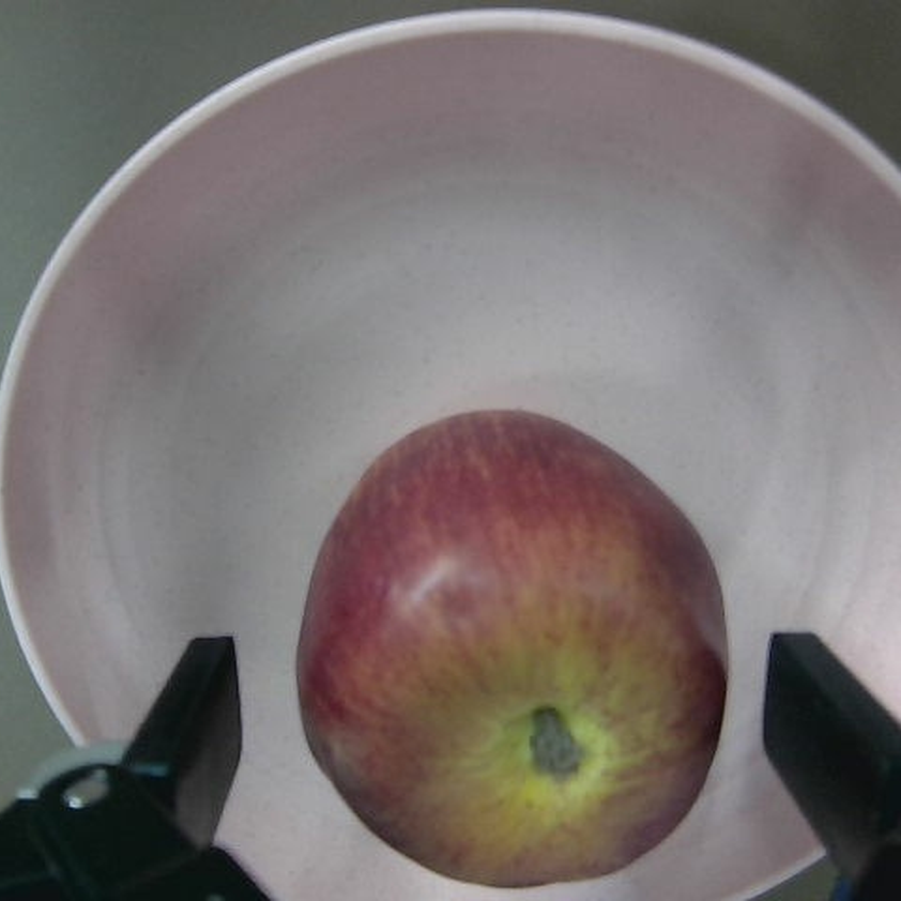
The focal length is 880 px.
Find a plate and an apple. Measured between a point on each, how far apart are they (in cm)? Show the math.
Plate: at (584, 220), depth ~ 16.5 cm
Apple: at (509, 661), depth ~ 12.2 cm
Gap in the image plane ~ 7.5 cm
Depth gap = 16.5 - 12.2 = 4.3 cm
Straight-line distance = sqrt(gap in the image plane**2 + depth gap**2) = sqrt(7.5**2 + 4.3**2) = 8.6 cm
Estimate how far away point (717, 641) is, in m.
0.134
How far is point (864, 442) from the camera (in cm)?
17.2
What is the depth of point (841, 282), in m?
0.158
